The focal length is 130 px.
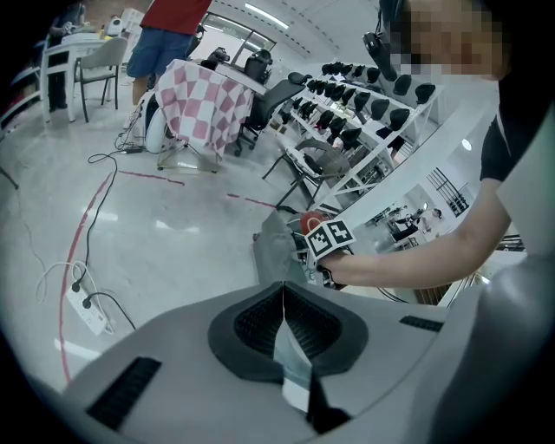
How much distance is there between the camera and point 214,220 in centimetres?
73.9

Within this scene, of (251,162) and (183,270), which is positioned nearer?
(183,270)

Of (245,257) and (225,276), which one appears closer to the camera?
(225,276)

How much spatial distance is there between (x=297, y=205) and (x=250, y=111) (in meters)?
0.992

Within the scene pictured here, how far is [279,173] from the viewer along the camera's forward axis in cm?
161.1

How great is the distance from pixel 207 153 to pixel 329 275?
4.270ft

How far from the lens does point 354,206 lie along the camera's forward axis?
4.842ft

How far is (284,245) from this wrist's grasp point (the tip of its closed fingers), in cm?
34.7

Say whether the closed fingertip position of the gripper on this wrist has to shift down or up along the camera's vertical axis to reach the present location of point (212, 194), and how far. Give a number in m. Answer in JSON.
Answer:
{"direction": "up", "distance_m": 0.223}

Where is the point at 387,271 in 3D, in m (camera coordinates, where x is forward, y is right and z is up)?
(0.204, 0.211, -0.103)

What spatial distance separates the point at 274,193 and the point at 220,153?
2.154ft

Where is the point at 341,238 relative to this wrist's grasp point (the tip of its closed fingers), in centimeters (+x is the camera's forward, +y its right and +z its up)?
(14.8, 12.2, 1.2)

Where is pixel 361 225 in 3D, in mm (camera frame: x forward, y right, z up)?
(1524, 1051, -84)

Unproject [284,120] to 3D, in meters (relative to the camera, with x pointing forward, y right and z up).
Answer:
(2.141, 0.086, 1.895)

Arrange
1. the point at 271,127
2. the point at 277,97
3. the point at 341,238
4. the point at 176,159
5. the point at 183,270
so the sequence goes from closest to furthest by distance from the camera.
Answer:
1. the point at 341,238
2. the point at 183,270
3. the point at 176,159
4. the point at 277,97
5. the point at 271,127

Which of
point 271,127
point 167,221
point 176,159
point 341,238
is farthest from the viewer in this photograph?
point 271,127

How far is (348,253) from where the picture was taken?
0.278m

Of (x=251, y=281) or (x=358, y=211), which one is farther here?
(x=358, y=211)

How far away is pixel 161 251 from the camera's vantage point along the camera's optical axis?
1.561 feet

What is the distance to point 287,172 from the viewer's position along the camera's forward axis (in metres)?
1.791

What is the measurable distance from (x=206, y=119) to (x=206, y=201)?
484 millimetres

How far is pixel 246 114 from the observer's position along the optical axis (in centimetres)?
72.0

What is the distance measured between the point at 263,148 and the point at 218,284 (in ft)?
6.132

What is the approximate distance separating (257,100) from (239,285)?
4.669ft

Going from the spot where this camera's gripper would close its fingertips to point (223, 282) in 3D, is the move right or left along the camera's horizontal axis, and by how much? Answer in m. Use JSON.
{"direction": "left", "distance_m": 0.284}

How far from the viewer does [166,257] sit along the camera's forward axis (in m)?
0.478

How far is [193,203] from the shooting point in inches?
28.04
